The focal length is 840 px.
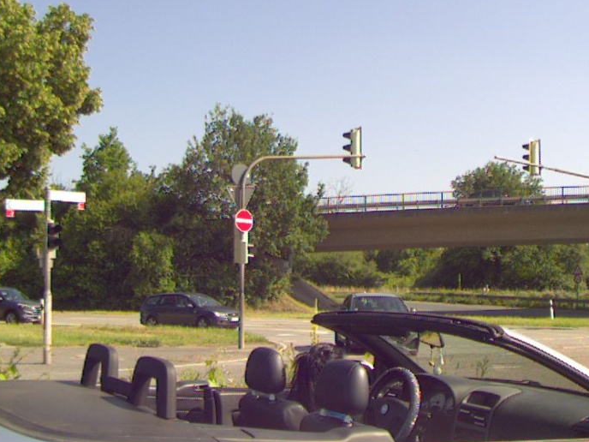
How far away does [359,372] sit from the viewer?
4301 mm

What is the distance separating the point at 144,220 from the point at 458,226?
21.5 meters

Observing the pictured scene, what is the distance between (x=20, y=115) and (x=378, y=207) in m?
37.2

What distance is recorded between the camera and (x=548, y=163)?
30484 millimetres

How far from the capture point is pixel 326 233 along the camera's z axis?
59489 millimetres

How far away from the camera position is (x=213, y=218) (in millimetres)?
50193

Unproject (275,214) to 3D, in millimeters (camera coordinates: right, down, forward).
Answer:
(-1139, -338, 48093)

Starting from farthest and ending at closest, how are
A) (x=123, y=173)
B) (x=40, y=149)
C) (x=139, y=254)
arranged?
(x=123, y=173), (x=139, y=254), (x=40, y=149)

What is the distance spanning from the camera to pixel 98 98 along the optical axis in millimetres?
22991

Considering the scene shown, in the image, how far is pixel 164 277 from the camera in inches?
1863

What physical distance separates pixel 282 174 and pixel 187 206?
6054 mm

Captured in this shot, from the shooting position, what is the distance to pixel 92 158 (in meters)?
54.7

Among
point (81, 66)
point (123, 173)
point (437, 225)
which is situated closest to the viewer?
point (81, 66)

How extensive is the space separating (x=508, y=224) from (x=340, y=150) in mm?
34376

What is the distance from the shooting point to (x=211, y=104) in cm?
5028

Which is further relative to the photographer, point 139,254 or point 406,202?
point 406,202

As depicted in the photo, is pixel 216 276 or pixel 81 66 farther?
pixel 216 276

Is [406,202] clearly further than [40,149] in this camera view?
Yes

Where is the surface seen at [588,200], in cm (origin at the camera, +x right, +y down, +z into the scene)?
(1824, -119, 5320)

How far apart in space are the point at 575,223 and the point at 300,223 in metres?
18.5

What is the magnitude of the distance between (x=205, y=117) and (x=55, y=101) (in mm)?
30068

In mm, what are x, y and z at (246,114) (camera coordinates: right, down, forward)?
(-2905, -6081, 50530)

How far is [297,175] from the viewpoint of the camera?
167 feet
